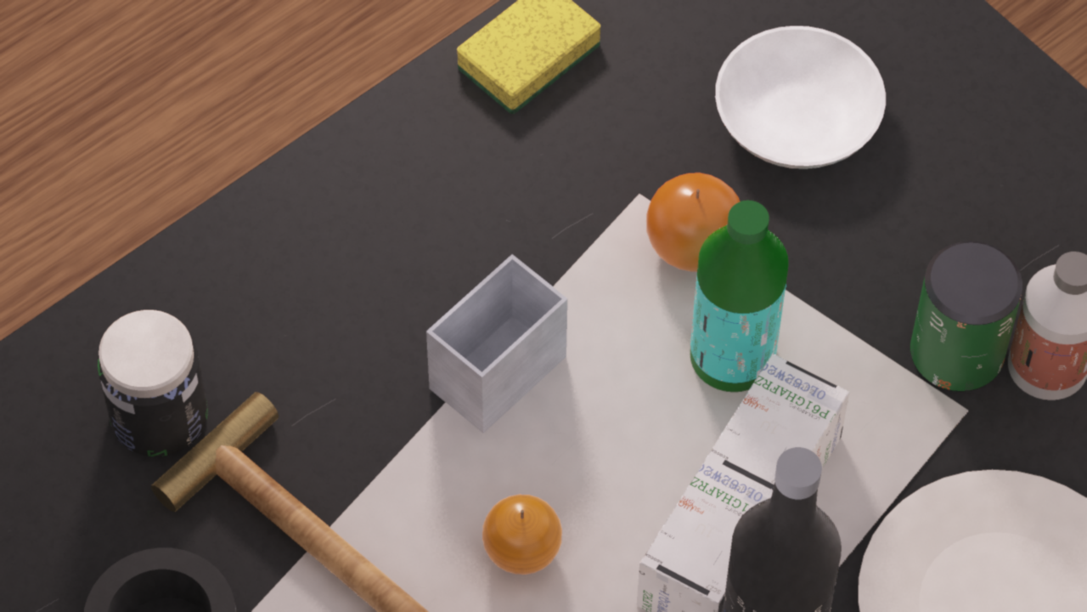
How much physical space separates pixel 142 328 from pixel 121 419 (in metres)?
0.07

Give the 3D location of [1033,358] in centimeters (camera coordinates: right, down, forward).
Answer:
(37.6, 4.0, 235.9)

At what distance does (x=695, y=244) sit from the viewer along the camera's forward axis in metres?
2.40

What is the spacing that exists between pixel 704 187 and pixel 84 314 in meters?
0.50

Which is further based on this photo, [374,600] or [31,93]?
[31,93]

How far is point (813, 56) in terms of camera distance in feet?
8.36

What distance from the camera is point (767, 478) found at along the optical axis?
2.28 meters

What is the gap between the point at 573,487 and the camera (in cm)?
235.5

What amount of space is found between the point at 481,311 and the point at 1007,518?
43.2 cm

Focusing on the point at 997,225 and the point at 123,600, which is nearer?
the point at 123,600

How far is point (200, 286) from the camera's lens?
244.9 centimetres

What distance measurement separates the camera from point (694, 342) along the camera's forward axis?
7.808 feet

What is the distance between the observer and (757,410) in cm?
230.8

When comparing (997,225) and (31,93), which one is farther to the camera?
(31,93)

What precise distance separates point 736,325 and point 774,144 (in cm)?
25.6

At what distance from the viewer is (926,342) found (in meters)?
2.37

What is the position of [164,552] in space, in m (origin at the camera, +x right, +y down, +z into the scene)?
(-0.280, 0.181, 2.272)
